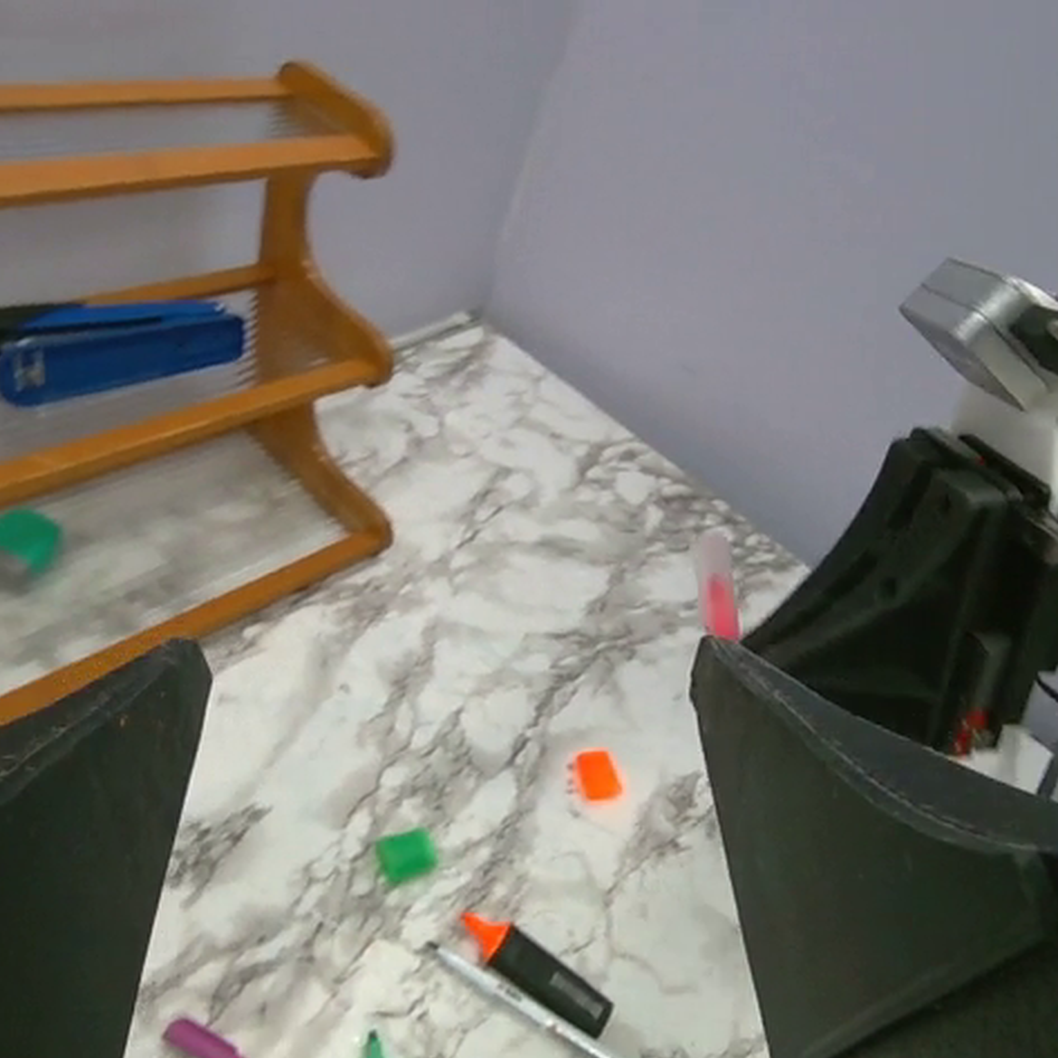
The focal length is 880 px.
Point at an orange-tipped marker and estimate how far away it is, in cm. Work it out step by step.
Pixel: (515, 956)
Edges: (461, 916), (606, 1021)
Span in the image = √((606 - 461)² + (1021 - 916)²) = 179 px
True span ≈ 9.9 cm
Depth = focal length · true span / span in the image = 880 · 9.9 / 179 = 48.7 cm
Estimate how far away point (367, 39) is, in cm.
66.5
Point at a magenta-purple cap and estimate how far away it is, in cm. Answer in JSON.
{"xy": [186, 1034], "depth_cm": 42.9}
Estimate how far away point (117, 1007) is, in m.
0.11
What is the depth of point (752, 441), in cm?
89.0
